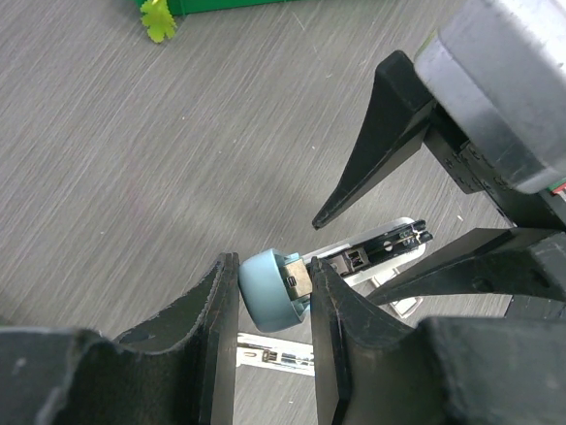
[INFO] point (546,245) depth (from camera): 0.117 meters
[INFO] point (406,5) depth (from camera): 0.502 meters
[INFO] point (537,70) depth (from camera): 0.068 meters
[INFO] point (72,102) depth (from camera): 0.425 meters
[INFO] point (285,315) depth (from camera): 0.132 meters
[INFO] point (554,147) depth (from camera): 0.071 meters
